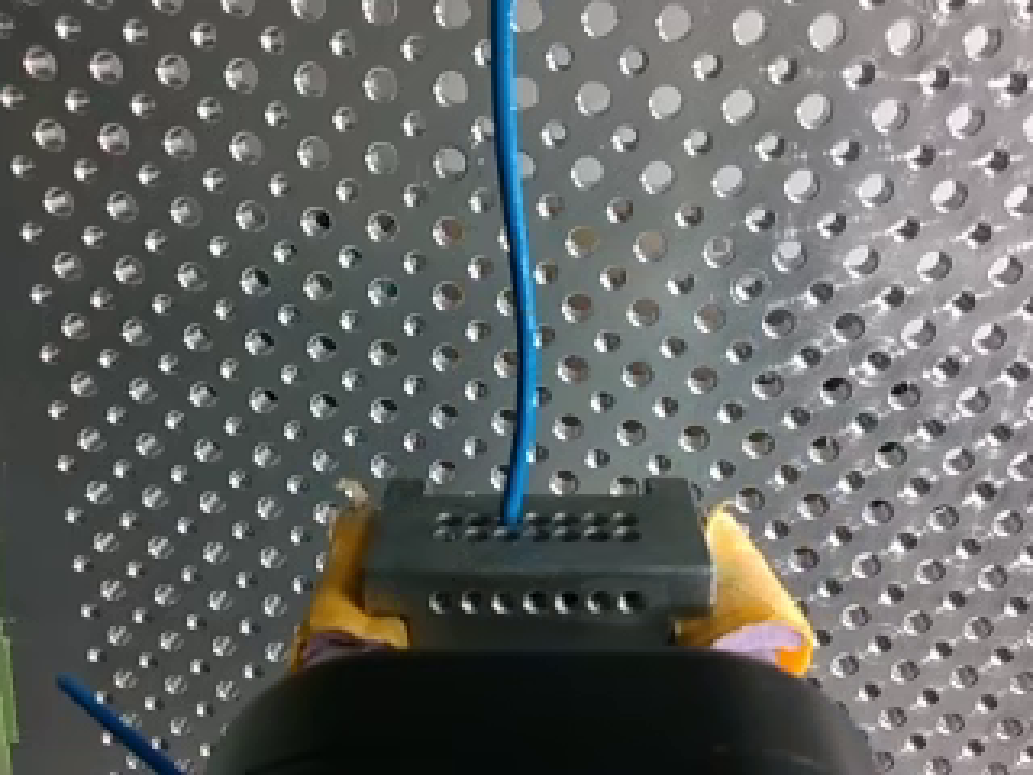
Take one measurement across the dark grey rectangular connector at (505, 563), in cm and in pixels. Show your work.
Physical size ≈ 4.1 cm
Opposite edges: (366, 563), (708, 563)
Size in the image = 708 - 366 = 342 px
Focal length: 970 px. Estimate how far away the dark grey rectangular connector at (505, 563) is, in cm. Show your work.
Depth = focal length × physical size / size in the image = 970 × 4.1 / 342 = 11.6 cm
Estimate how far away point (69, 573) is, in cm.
35.4
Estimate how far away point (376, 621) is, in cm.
11.8
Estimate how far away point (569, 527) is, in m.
0.122
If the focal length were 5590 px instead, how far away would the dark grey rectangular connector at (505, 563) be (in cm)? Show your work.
Depth = focal length × physical size / size in the image = 5590 × 4.1 / 342 = 67.0 cm
